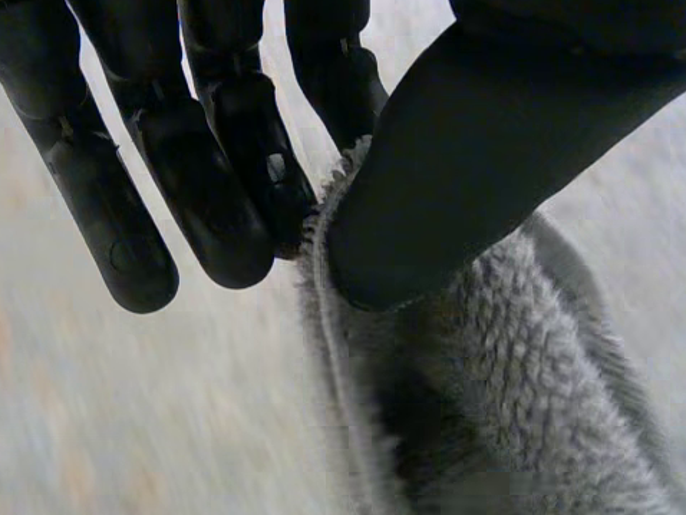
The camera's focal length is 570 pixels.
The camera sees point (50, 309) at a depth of 54.0 centimetres.
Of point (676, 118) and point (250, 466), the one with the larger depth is point (676, 118).
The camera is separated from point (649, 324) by 69.1 centimetres.
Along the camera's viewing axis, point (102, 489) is 49.3 centimetres out.
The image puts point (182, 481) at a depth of 51.0 centimetres.
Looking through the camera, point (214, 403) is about 54.2 centimetres away.
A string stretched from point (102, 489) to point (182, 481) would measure 7.3 centimetres.
